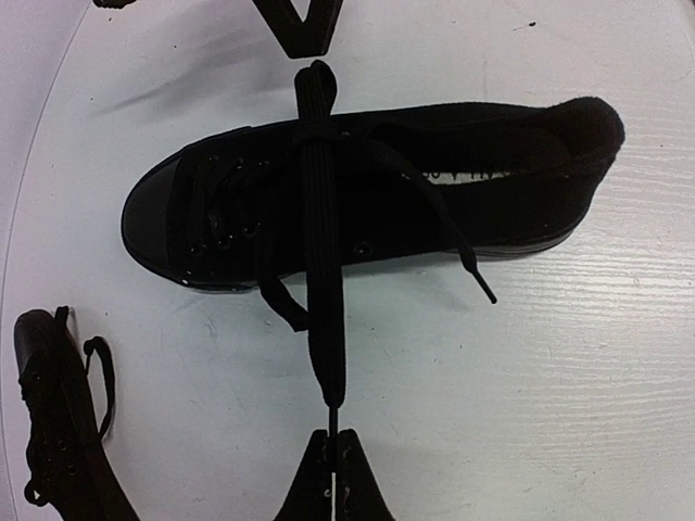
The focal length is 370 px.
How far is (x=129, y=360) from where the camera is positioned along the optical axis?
23.4 centimetres

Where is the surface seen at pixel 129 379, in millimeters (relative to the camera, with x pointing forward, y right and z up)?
(232, -153, -92)

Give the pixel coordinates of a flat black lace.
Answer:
(324, 272)

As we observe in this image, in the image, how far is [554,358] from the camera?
147mm

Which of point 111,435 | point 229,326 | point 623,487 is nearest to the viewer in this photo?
point 623,487

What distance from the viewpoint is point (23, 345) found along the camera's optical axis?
0.231m

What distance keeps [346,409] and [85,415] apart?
0.725ft

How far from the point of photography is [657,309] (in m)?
0.131

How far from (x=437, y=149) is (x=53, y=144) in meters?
0.434

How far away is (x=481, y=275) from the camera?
0.533 ft

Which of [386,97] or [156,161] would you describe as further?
[156,161]

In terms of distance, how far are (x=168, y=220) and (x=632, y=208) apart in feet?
0.770

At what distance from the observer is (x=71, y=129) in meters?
0.324

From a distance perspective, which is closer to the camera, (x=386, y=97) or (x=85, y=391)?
(x=386, y=97)

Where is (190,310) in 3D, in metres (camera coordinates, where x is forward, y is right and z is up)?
(0.219, -0.093, -0.036)

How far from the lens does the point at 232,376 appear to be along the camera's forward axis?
0.202 meters

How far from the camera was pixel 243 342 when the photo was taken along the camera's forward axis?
202 millimetres

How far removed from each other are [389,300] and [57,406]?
10.41 inches
